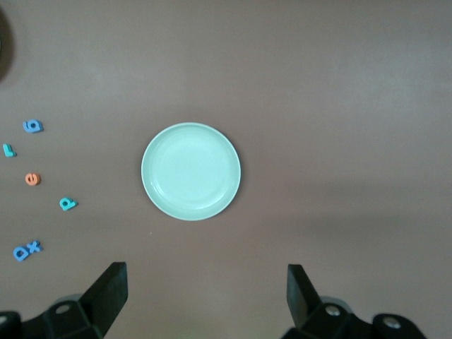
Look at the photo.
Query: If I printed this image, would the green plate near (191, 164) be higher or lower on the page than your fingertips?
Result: higher
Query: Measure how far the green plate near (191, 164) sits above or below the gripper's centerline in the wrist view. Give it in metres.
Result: 0.026 up
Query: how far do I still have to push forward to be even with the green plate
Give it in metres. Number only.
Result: 0.406
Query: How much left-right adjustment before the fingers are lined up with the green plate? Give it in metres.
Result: 0.061 to the left
